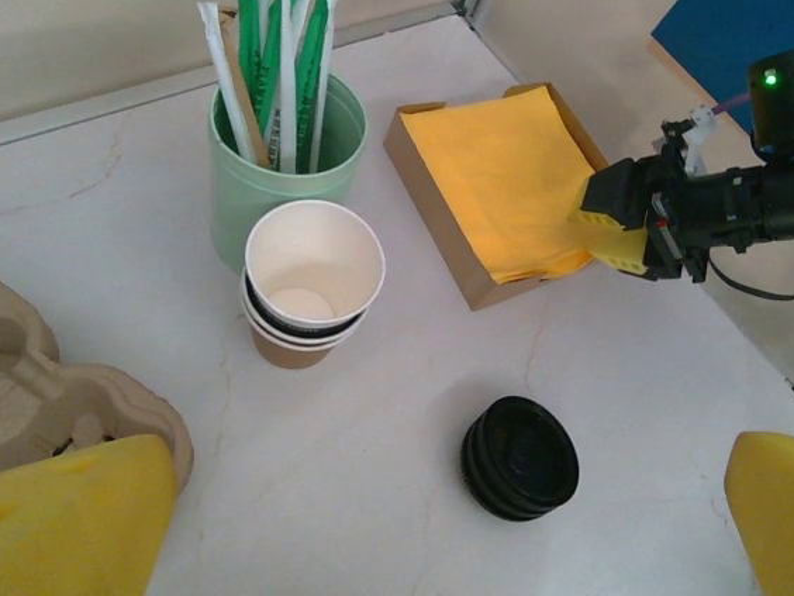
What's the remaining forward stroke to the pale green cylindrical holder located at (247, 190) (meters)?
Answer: 0.276
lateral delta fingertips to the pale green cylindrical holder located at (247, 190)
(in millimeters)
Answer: 130 left
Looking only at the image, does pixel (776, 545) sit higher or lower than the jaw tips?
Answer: lower
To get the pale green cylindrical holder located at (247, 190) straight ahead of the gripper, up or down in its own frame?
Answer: down
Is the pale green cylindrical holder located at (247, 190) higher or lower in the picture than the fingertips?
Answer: higher
